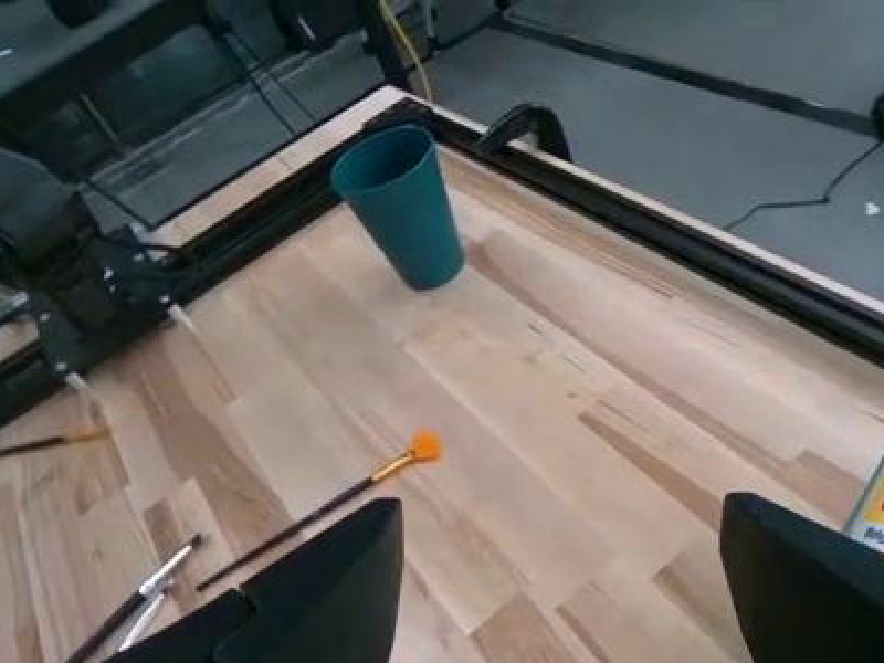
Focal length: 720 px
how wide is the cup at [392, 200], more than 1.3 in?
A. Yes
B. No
A.
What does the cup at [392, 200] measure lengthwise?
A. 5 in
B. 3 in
A.
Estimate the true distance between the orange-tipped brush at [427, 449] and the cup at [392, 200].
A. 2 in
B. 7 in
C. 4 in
B.
